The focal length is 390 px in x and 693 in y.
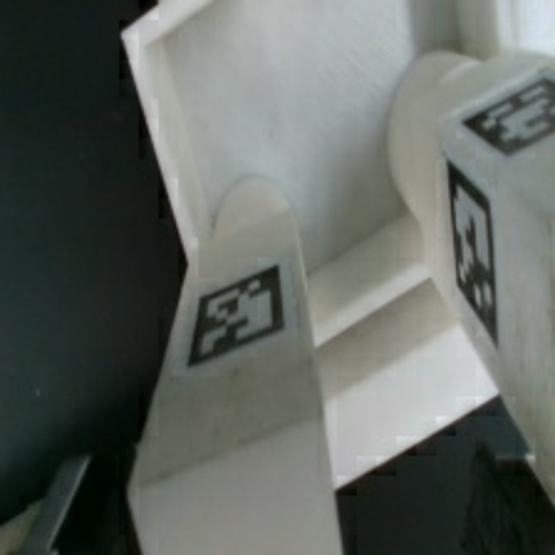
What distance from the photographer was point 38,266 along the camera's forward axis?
0.14 metres

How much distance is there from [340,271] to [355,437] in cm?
3.4

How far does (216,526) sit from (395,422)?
7.9 cm

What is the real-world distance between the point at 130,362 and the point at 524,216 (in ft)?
0.43

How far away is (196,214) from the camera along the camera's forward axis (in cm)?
12.4

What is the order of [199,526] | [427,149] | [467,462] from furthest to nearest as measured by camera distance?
[467,462], [427,149], [199,526]

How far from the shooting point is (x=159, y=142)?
10.9cm

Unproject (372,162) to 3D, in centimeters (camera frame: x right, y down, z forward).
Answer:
(3.3, -2.2, 13.9)

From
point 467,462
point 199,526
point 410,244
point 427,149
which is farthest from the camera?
point 467,462

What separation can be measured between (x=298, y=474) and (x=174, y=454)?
21 millimetres

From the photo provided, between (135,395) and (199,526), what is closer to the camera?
(199,526)

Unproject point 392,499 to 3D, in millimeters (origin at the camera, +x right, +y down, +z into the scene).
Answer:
(49, 56, 172)

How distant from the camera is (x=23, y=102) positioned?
0.13 metres

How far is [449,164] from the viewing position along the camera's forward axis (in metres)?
0.10

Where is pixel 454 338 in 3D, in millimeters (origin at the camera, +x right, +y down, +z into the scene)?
(54, 11, 123)

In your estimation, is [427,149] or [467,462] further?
[467,462]

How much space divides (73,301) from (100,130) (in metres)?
0.04

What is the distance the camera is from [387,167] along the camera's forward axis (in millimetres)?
140

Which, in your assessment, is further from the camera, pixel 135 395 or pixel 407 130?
pixel 135 395

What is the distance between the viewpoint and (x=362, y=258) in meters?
0.14

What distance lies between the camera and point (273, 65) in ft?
0.43

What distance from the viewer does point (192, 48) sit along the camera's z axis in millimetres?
128

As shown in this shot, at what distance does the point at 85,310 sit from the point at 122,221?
0.03 m
